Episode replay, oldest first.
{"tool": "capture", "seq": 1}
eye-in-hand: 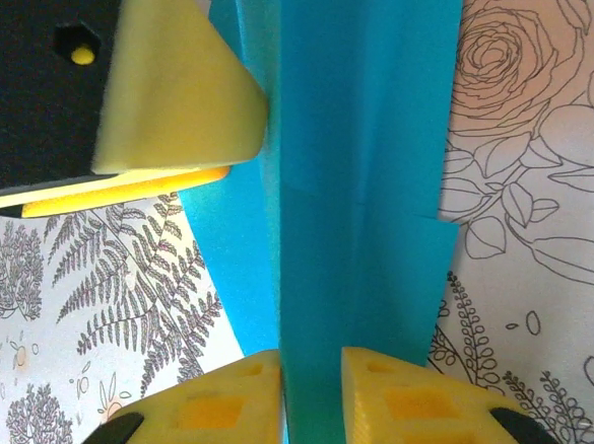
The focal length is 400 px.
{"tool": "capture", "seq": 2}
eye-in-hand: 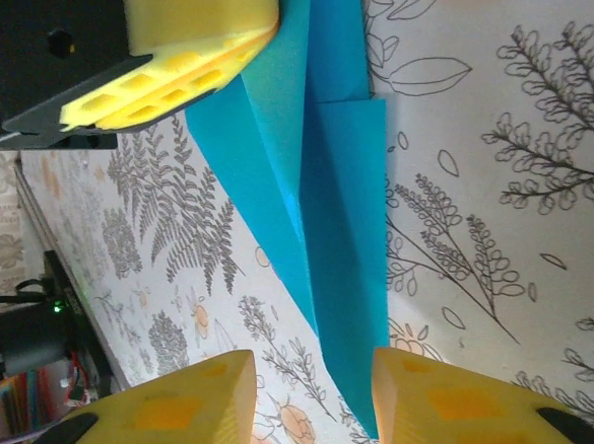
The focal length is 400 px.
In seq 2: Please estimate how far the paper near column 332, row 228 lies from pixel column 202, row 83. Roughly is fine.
around 59 millimetres

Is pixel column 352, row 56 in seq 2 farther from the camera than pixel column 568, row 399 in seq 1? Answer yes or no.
yes

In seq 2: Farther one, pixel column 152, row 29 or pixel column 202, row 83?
pixel column 202, row 83

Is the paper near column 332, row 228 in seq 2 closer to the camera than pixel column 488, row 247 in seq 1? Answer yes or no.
no

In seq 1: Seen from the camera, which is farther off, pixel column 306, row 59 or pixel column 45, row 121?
pixel column 306, row 59

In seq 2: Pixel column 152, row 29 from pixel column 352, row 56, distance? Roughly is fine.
around 48 millimetres

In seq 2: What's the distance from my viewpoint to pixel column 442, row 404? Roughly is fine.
around 70 millimetres

